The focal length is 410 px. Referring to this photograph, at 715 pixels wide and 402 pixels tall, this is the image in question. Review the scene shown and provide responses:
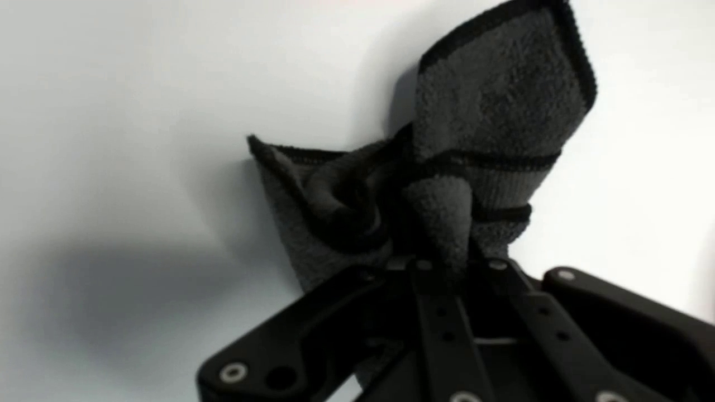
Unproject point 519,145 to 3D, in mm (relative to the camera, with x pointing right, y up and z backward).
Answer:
(55, 20, -141)

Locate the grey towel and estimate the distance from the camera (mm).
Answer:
[496, 111], 139 mm

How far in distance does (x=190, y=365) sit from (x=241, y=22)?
0.14 meters

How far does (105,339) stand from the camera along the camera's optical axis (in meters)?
0.17

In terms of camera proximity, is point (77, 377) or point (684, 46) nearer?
point (77, 377)

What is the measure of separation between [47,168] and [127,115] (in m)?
0.04

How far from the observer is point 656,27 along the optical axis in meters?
0.19

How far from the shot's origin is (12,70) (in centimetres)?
14.6

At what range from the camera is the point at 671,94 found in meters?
0.20

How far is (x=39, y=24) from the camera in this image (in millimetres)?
145

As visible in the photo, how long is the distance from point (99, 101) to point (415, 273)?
0.13 m

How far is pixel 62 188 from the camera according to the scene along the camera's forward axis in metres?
0.16

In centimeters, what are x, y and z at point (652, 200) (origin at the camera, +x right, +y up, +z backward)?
(14.7, 0.1, -20.7)

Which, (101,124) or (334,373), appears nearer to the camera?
(334,373)

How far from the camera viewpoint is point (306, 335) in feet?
0.31

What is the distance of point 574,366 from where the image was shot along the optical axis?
0.08 m

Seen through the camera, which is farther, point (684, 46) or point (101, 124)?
point (684, 46)

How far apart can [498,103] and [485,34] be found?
0.02 metres
